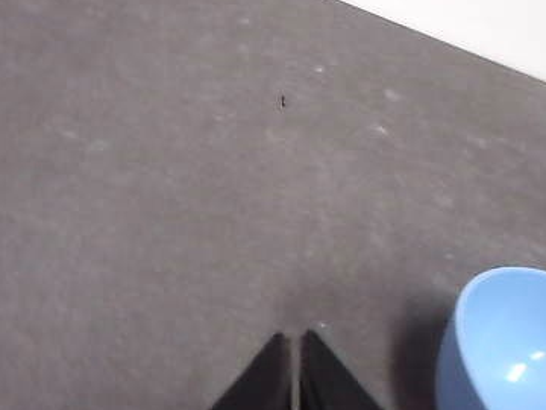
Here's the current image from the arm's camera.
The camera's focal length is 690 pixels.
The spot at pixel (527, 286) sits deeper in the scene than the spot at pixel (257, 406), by 209 mm.
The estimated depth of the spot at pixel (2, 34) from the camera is 404 mm.
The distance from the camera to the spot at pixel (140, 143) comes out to 369 mm.
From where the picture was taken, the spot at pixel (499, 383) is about 306 mm away.
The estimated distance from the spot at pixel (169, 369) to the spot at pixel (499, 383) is 147 mm.
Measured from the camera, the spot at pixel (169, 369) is 262 mm away.
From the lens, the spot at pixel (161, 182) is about 349 mm away.
